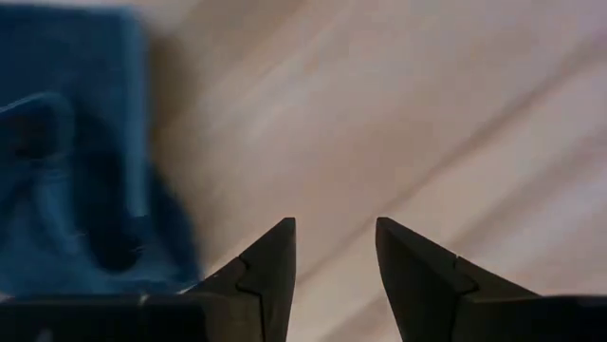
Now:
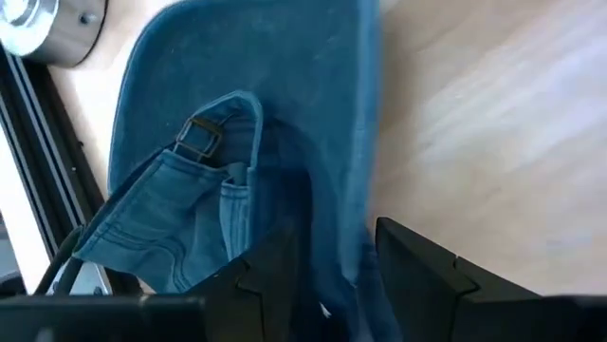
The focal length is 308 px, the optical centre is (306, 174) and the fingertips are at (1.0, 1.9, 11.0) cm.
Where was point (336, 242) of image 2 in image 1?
[123, 193]
